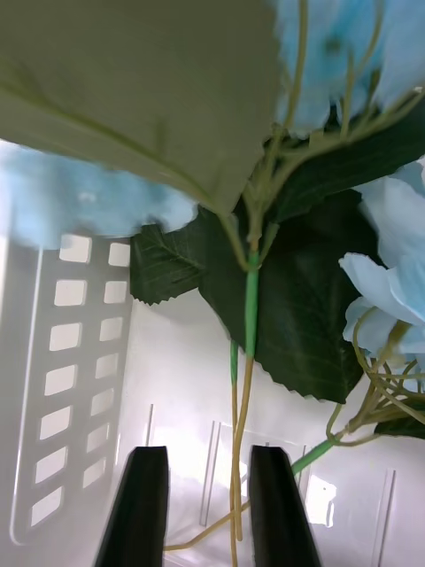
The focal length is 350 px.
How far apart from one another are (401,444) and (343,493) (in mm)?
47

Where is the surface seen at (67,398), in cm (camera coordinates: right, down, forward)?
(-8.4, 6.8, 20.4)

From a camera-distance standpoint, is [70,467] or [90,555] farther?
[90,555]

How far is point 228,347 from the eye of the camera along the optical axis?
0.229m

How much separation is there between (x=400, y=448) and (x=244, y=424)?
0.300 feet

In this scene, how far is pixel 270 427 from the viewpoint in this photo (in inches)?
8.70

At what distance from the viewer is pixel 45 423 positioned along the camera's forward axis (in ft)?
0.628

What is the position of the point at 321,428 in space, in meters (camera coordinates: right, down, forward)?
(0.068, 0.088, 0.211)

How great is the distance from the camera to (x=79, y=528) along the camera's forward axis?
23.1cm

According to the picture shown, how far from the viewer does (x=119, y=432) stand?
255 mm

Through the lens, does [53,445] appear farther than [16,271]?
Yes

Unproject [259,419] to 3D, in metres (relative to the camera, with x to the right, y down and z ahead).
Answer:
(0.032, 0.088, 0.223)

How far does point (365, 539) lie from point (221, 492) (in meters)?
0.089

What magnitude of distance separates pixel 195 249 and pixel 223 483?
0.158 m

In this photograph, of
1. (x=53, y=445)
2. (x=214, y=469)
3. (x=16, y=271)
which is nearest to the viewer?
(x=16, y=271)

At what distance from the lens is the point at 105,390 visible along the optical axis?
0.777 feet

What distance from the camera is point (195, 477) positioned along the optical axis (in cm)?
23.7

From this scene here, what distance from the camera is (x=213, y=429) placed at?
0.233 meters

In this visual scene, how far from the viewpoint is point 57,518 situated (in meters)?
0.210

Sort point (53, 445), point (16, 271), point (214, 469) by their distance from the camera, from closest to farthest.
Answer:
point (16, 271)
point (53, 445)
point (214, 469)

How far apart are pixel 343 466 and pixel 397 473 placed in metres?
0.029

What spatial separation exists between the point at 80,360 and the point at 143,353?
51mm

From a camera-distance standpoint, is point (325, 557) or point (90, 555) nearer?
point (325, 557)
